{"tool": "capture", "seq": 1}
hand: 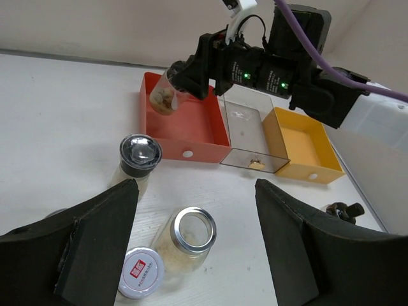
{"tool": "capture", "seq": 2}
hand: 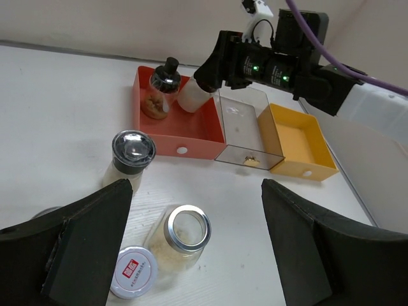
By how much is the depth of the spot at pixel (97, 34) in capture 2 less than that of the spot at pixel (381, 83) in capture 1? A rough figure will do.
186 mm
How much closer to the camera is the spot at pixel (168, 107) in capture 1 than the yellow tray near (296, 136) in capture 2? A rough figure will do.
257 mm
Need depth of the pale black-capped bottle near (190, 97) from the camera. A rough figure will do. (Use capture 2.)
about 550 mm
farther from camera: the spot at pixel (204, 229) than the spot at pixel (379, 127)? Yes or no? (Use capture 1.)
yes
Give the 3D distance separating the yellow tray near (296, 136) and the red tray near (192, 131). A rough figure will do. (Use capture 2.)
about 356 mm
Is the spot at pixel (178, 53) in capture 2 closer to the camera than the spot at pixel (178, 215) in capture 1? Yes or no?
no
